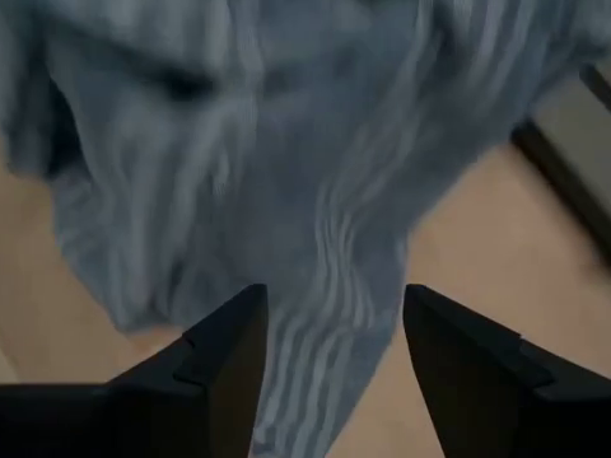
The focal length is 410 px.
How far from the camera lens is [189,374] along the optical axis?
0.199ft

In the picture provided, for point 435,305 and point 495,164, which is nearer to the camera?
point 435,305

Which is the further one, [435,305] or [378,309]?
[378,309]

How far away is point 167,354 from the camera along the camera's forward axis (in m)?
0.067

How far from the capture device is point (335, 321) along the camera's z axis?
0.330 m

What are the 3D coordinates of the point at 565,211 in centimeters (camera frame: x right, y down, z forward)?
(25.2, -1.7, 40.2)

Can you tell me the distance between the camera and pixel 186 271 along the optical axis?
0.314 meters

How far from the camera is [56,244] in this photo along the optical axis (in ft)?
1.129

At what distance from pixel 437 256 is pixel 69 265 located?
32.0 cm

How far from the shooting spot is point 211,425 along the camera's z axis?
0.198ft

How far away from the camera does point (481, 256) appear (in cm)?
38.4

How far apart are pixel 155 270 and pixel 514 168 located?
344 millimetres

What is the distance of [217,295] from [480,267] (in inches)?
9.37

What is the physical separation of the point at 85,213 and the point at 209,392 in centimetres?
31.9

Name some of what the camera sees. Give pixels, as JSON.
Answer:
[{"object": "shirt", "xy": [269, 166]}]

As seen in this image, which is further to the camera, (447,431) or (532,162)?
(532,162)

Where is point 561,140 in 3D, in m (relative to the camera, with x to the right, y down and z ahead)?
(0.258, -0.089, 0.418)

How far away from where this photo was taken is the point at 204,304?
326mm
